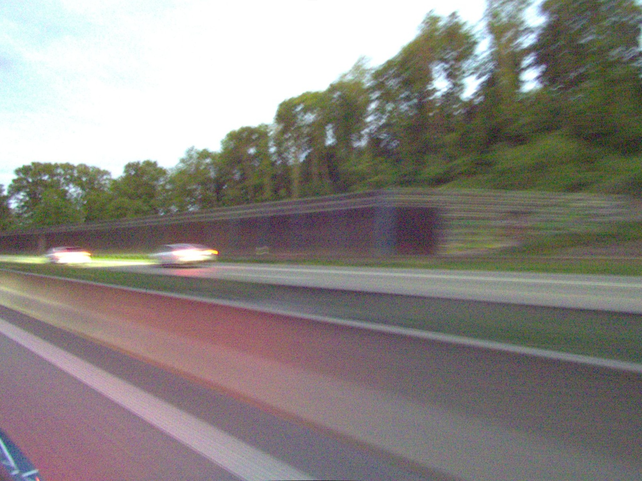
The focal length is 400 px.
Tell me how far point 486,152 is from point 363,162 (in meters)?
17.8

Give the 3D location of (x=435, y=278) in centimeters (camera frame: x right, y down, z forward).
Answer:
(467, 152, 1641)

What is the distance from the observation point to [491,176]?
4363 centimetres

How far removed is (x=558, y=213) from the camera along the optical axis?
2696 centimetres

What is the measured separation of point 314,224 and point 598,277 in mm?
18268

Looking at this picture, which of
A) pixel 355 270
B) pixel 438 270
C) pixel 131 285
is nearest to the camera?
pixel 131 285

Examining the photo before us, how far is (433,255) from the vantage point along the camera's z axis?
2219cm

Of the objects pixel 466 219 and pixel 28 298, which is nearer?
pixel 28 298

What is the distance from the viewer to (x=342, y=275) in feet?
62.4

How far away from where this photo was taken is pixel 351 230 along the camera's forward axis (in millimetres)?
27719

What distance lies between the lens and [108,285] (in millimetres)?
8461

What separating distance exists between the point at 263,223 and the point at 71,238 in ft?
145

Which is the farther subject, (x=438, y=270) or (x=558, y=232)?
(x=558, y=232)

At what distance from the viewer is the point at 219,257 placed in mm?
25084

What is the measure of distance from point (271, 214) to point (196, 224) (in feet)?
36.4

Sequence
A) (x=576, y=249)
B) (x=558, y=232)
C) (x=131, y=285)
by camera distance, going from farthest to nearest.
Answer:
1. (x=558, y=232)
2. (x=576, y=249)
3. (x=131, y=285)

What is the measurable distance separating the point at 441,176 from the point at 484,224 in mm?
26603

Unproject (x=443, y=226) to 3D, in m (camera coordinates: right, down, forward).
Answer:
(7.96, -0.89, 26.22)

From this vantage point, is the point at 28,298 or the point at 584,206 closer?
the point at 28,298

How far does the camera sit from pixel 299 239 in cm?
3096

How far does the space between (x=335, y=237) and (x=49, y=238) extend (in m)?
61.7

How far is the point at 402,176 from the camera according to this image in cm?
5835

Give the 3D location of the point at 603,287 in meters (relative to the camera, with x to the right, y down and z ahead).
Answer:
(8.48, 1.38, 12.14)
